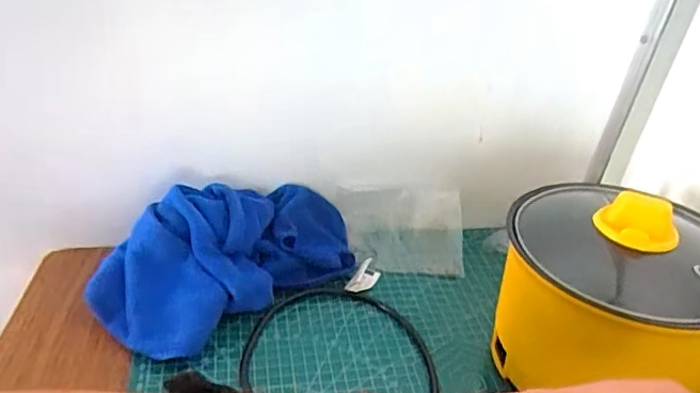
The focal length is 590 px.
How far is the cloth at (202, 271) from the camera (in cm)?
52.6
